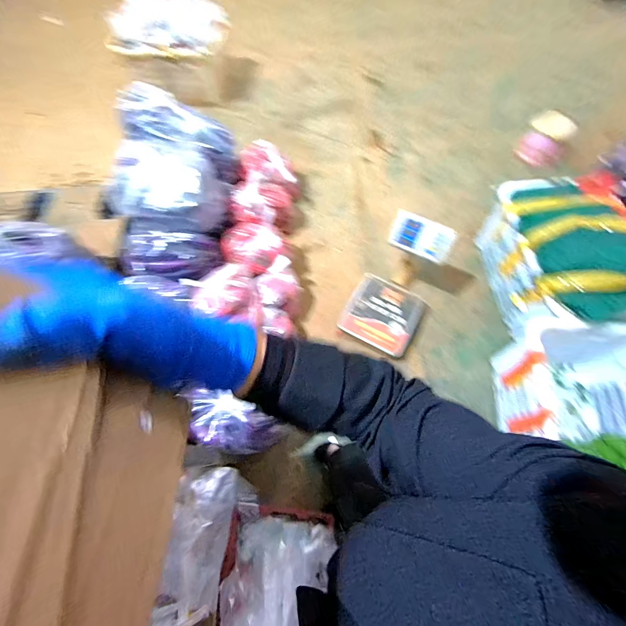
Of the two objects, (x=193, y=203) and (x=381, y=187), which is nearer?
(x=193, y=203)

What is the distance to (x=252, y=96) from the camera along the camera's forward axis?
211.9 cm

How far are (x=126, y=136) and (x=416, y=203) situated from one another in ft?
4.896

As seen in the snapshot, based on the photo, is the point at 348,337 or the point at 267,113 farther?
the point at 267,113

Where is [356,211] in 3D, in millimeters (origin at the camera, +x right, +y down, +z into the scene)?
(246, -569, 1665)

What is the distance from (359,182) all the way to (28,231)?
1.569 m

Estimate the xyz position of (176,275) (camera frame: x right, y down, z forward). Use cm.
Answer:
(-60.1, -16.5, 131.2)

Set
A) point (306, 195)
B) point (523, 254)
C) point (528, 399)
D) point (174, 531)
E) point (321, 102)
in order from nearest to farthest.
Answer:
point (174, 531)
point (528, 399)
point (523, 254)
point (306, 195)
point (321, 102)

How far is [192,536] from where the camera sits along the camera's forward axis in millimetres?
822

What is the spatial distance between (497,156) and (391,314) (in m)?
1.314

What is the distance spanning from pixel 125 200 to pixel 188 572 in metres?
1.318

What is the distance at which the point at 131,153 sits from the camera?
122.7 cm

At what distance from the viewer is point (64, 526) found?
0.396ft

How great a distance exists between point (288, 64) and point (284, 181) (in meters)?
1.227

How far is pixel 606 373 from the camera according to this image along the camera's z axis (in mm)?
1173

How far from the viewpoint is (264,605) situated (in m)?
0.908

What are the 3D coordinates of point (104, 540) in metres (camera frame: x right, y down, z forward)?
(-0.106, 0.116, 0.152)

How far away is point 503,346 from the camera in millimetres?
1370

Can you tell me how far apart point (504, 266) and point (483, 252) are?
16.2 centimetres

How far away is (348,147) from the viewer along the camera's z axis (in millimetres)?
1839

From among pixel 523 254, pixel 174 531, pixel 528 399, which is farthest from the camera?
pixel 523 254

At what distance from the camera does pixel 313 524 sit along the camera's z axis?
1.009 m

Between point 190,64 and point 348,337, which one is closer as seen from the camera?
point 348,337
